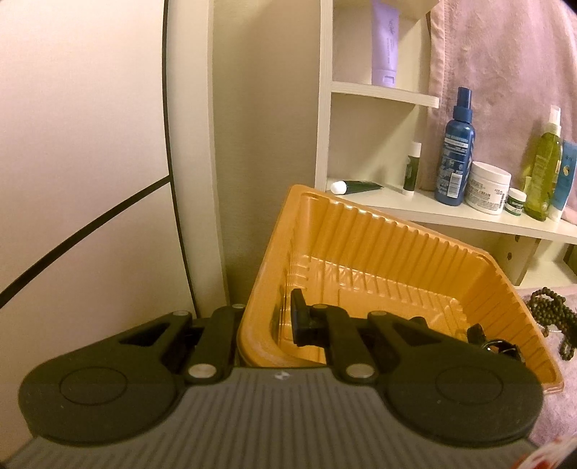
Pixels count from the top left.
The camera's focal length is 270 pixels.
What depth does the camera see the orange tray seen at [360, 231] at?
I'd say 266 millimeters.
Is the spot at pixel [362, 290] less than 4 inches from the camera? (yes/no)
No.
